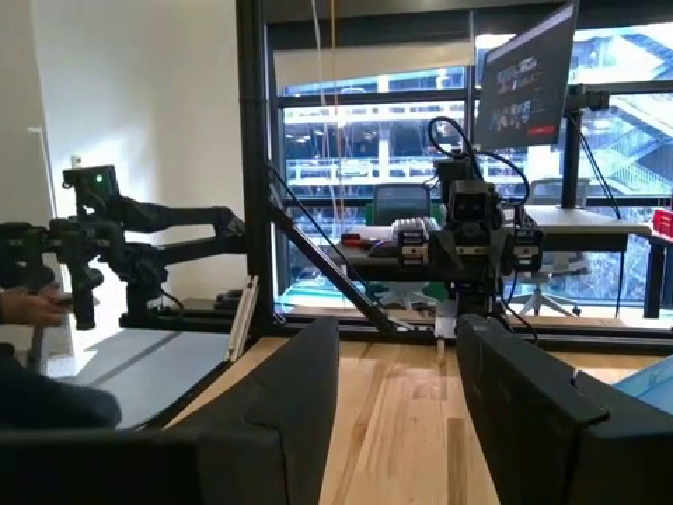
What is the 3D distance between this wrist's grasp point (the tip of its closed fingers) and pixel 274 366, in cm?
4.0

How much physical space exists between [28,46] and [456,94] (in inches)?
99.91

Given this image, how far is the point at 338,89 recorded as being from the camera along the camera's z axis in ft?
10.89

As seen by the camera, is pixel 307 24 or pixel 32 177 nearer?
pixel 32 177

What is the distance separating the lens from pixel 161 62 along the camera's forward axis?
2.87 meters

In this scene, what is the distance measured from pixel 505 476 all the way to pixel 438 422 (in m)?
0.46

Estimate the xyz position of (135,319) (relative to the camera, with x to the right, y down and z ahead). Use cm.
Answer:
(-37.7, 12.5, 86.7)

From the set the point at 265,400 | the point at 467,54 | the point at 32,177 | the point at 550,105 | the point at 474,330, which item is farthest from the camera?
the point at 467,54

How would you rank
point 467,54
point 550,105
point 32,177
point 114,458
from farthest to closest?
point 467,54, point 32,177, point 550,105, point 114,458

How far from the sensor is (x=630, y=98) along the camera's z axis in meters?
2.96

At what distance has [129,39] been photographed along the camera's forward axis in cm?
274.2

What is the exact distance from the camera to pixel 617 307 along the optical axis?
2.91 metres

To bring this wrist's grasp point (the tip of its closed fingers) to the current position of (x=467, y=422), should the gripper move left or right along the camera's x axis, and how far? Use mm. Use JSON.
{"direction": "right", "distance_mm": 133}

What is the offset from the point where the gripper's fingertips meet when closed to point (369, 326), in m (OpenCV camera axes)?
(0.044, 0.110, 0.688)

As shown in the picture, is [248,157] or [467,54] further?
[467,54]

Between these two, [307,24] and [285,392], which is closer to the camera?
[285,392]

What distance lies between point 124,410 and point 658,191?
3513 millimetres

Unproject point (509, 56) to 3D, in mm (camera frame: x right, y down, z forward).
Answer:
(543, -613, 1396)

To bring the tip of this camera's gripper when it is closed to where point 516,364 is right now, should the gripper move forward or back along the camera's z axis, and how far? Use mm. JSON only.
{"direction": "back", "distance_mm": 33}

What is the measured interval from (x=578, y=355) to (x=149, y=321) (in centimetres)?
73.9

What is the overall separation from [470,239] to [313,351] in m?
0.53

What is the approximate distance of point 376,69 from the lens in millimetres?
3246

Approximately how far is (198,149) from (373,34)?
1.48 metres

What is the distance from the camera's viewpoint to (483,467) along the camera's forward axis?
1.398 feet

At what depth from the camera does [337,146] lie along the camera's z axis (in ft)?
11.11

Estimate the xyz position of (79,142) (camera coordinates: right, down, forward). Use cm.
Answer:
(-140.3, -60.1, 252.2)

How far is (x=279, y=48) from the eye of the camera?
131.43 inches
